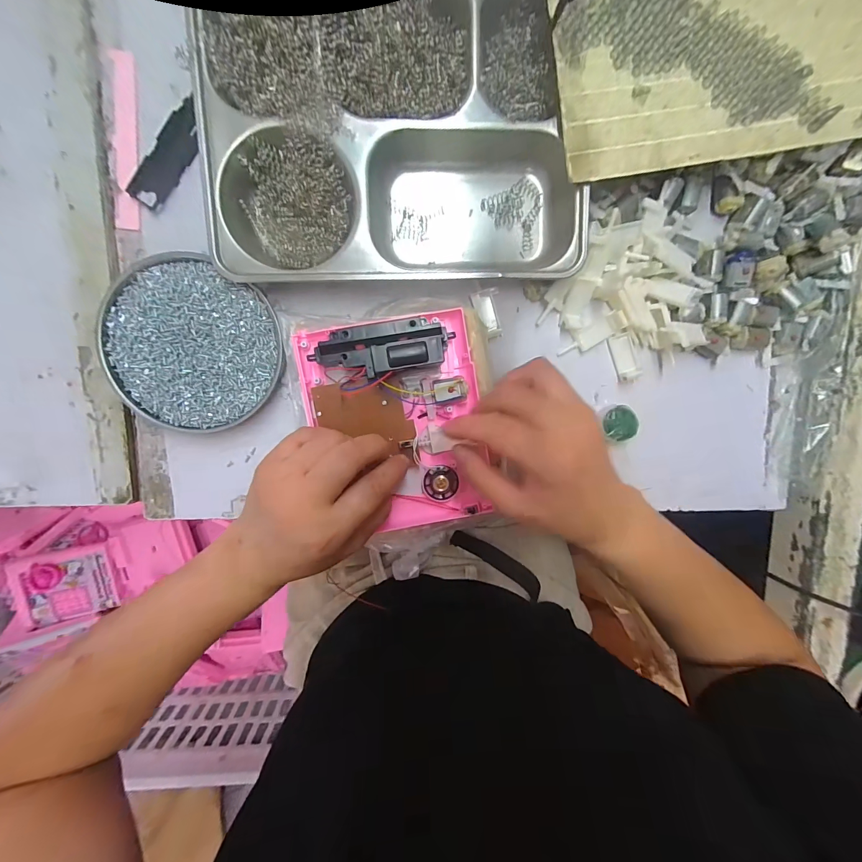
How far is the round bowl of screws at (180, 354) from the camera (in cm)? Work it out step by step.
Opposite edges: (97, 342), (283, 342)
Real span ≈ 14.8 cm
Span in pixels = 283 - 97 = 186 px
Focal length ≈ 370 px
Distance = focal length × real span / span in pixels = 370 × 14.8 / 186 = 29.4 cm
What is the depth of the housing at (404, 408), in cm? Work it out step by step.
Opposite edges: (384, 318), (414, 527)
Real span ≈ 16.1 cm
Span in pixels = √((414 - 384)² + (527 - 318)²) = 211 px
Distance = focal length × real span / span in pixels = 370 × 16.1 / 211 = 28.2 cm
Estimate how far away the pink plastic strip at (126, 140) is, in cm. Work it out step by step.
Opposite edges: (121, 49), (128, 231)
Real span ≈ 14.0 cm
Span in pixels = √((128 - 121)² + (231 - 49)²) = 182 px
Distance = focal length × real span / span in pixels = 370 × 14.0 / 182 = 28.5 cm
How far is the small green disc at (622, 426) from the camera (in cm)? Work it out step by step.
Opposite edges: (619, 404), (619, 442)
Real span ≈ 3.4 cm
Span in pixels = 442 - 404 = 38 px
Distance = focal length × real span / span in pixels = 370 × 3.4 / 38 = 33.1 cm
